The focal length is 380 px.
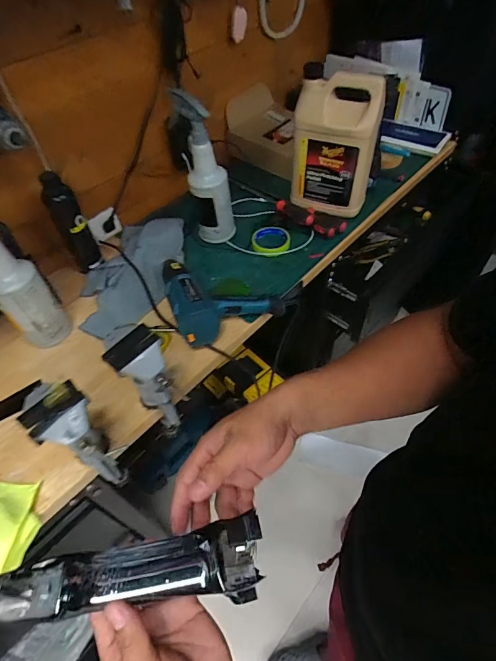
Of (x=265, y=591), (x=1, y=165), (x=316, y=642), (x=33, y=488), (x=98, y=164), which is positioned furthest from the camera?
(x=265, y=591)

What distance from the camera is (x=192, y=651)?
28.8 centimetres

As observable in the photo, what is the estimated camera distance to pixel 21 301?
25.08 inches

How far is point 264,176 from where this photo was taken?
101.3 cm

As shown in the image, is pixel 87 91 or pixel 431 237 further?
pixel 431 237

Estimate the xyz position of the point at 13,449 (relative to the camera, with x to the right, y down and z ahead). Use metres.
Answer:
(-0.366, 0.186, 0.591)

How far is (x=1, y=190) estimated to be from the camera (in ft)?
2.303

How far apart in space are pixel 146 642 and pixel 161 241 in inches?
28.16

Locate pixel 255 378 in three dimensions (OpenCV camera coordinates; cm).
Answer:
(2.6, 16.1, 126.8)

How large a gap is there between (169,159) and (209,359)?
56.5cm

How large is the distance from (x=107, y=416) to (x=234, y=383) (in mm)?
683

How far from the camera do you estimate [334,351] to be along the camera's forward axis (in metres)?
1.225

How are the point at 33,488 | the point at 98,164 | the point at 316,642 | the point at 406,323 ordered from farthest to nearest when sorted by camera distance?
the point at 316,642 > the point at 98,164 > the point at 33,488 > the point at 406,323

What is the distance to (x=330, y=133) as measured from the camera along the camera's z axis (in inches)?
29.89

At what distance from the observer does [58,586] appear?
0.275 m

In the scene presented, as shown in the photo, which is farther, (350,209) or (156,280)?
(350,209)

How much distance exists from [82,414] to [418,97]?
115.4 centimetres

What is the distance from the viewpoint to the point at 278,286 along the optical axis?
782 mm

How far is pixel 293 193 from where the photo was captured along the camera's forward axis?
93.3 cm

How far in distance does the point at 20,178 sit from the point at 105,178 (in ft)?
0.835

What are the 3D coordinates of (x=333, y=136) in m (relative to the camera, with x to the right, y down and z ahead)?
(0.172, -0.391, 0.761)

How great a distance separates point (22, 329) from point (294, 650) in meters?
1.064

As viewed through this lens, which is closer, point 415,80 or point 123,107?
point 123,107
